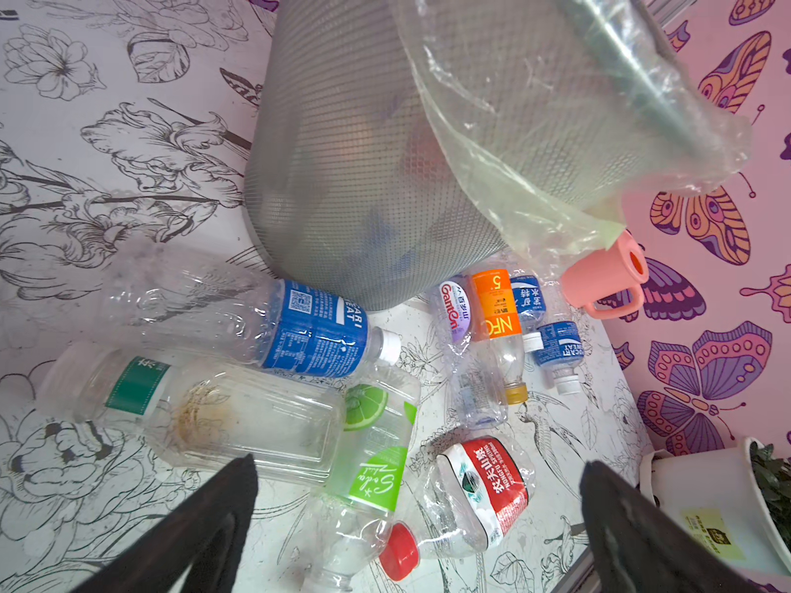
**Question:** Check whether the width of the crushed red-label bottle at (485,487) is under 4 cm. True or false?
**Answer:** false

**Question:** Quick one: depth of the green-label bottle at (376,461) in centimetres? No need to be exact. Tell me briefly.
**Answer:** Looks like 24 cm.

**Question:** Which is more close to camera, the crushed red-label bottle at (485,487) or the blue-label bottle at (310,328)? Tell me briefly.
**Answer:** The blue-label bottle is the nearer one.

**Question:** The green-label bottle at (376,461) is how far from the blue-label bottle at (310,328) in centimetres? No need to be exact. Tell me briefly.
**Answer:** I get 10 cm.

